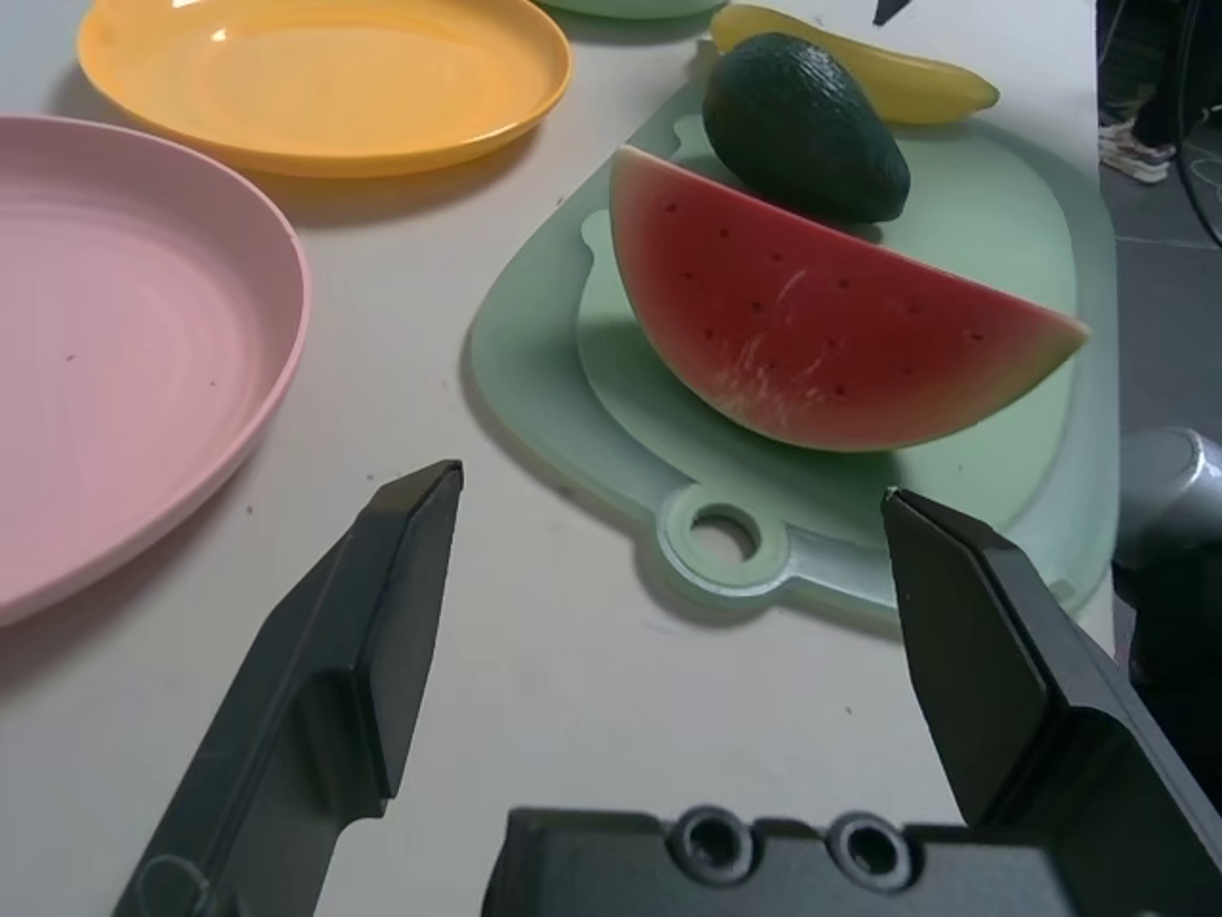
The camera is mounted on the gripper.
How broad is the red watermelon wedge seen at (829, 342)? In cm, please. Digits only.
6.0

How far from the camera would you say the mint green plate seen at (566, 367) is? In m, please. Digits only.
0.243

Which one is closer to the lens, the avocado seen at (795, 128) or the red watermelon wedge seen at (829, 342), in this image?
red watermelon wedge

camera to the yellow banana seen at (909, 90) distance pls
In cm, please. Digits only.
36.0

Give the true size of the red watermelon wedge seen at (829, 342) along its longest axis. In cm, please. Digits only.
11.4

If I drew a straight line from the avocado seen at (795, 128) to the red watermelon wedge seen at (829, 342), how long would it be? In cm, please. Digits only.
12.4

